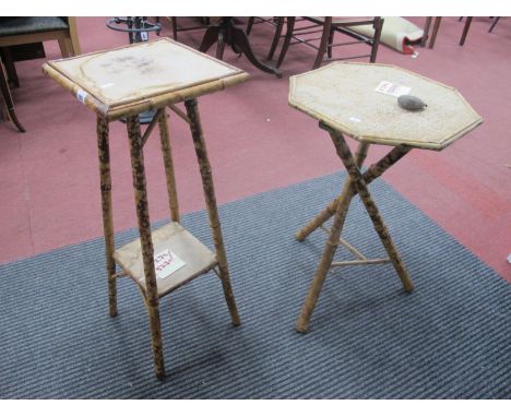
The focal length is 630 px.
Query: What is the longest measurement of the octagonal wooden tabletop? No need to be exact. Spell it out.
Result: fifty-two centimetres
